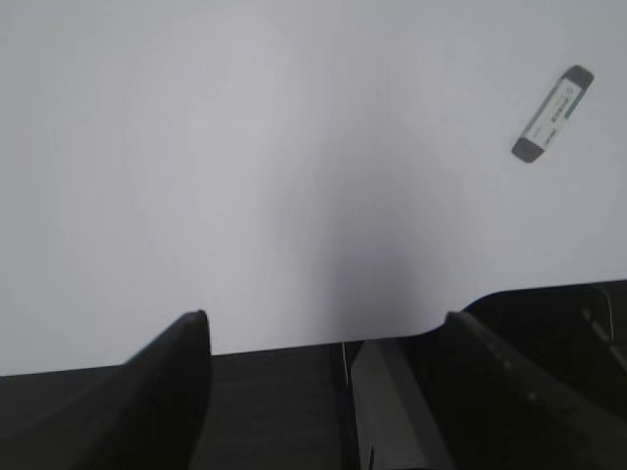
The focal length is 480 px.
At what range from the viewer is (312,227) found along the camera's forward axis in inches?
12.44

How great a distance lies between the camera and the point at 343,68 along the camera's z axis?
0.313 metres

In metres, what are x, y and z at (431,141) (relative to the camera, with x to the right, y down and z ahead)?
(0.077, -0.050, 0.314)

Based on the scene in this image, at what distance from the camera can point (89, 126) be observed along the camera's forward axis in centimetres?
31.3

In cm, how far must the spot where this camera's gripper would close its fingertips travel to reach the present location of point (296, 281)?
19.8

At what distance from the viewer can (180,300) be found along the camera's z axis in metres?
0.317

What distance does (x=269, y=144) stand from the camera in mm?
314

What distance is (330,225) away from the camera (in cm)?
31.6

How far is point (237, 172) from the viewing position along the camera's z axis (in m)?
0.314

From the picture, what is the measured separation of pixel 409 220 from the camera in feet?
1.037

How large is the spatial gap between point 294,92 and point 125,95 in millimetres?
108

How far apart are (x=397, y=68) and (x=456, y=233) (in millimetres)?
114

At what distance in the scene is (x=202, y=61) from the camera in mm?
312

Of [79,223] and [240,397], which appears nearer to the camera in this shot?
[79,223]

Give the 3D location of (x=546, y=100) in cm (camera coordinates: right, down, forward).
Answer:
(15.0, -7.6, 31.4)

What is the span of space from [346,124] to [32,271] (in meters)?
0.225

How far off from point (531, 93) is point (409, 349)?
0.185m

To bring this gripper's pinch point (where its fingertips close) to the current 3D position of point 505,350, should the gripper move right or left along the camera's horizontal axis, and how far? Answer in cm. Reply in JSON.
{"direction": "right", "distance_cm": 3.6}

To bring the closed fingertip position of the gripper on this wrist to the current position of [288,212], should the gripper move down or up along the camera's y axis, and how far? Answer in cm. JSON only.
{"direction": "up", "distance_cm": 3.9}

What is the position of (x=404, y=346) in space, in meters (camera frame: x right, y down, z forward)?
(0.061, 0.086, 0.323)

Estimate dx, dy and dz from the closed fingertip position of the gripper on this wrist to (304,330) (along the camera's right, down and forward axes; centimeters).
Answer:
(-0.9, 3.9, 19.9)

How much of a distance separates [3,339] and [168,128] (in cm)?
17.5

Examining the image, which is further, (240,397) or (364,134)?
(240,397)
